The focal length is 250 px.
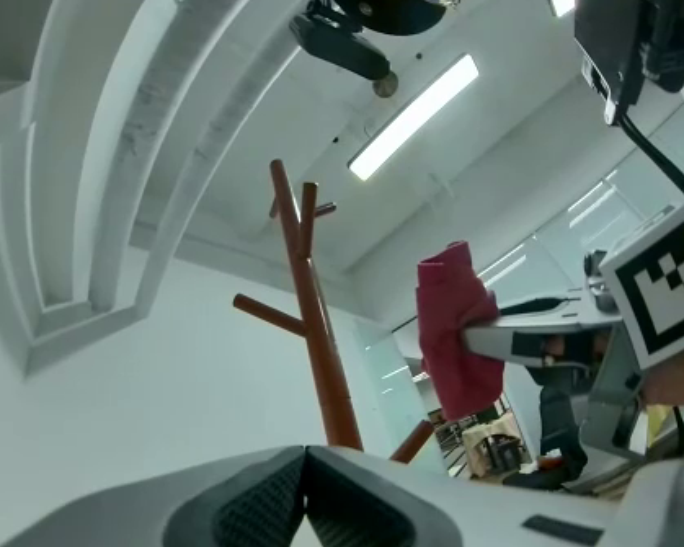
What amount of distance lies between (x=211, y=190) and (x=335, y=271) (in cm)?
177.5

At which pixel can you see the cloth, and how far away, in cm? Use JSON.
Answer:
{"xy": [453, 330], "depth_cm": 20.4}

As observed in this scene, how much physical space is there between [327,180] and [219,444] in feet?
7.821

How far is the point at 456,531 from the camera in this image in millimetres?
37

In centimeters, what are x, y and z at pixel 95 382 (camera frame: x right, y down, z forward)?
(-99.5, 39.8, 62.9)

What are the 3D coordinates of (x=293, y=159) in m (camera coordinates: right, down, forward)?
(-0.401, -1.017, 2.119)

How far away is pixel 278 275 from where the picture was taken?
7.130 feet

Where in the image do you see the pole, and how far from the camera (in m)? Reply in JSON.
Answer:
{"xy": [324, 353], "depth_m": 0.242}

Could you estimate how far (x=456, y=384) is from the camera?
200mm

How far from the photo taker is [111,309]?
88.2 centimetres

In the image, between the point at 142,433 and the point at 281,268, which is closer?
the point at 142,433

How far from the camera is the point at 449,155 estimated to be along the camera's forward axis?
8.778 ft

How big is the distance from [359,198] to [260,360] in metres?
2.091

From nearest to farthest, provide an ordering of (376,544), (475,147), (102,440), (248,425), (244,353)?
1. (376,544)
2. (102,440)
3. (248,425)
4. (244,353)
5. (475,147)

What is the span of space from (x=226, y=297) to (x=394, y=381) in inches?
73.10

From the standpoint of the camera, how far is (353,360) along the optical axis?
2.104m

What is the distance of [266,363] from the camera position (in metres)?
1.378

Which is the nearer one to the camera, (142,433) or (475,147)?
(142,433)

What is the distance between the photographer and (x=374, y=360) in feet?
7.761
